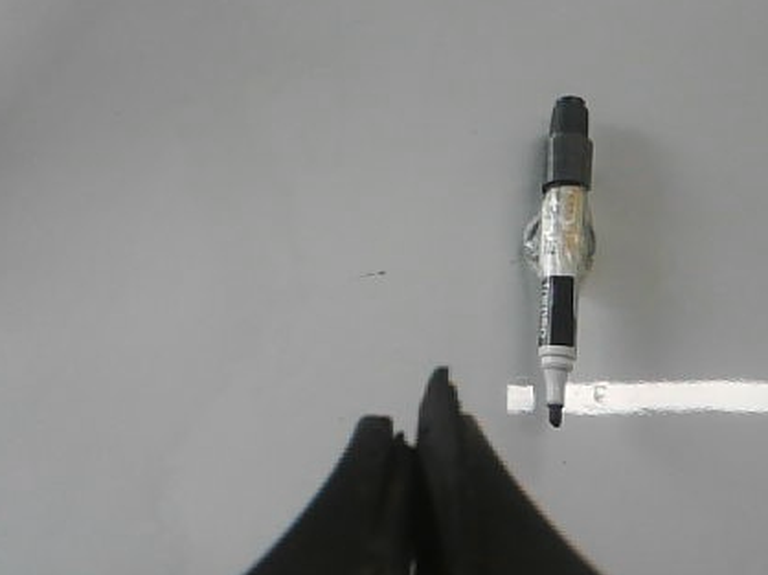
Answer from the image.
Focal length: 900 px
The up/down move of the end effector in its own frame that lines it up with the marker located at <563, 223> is 35 mm down.
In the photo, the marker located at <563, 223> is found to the right of the gripper.
